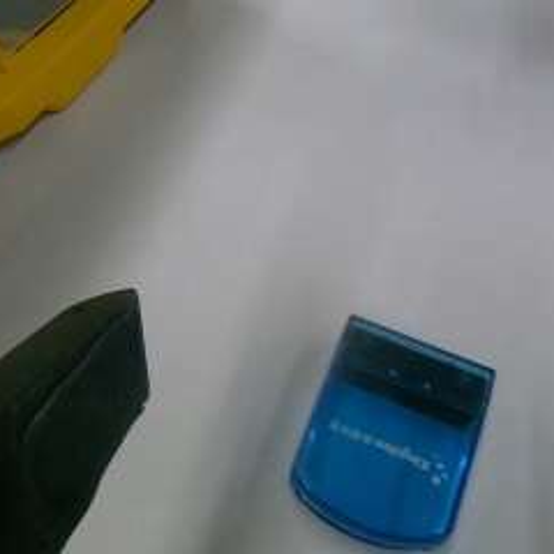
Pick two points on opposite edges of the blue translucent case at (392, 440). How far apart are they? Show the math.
Actual span ≈ 4.7 cm
Endpoints: (315, 411), (466, 469)
Apparent span = sqrt((466 - 315)^2 + (469 - 411)^2) = 162 px
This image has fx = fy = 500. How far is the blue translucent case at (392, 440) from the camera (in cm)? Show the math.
Distance = focal length * actual span / apparent span = 500 * 4.7 / 162 = 14.5 cm
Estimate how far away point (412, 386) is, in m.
0.16
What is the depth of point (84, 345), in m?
0.07
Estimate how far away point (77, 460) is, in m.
0.07
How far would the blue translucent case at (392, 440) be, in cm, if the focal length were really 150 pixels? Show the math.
Distance = focal length * actual span / apparent span = 150 * 4.7 / 162 = 4.4 cm
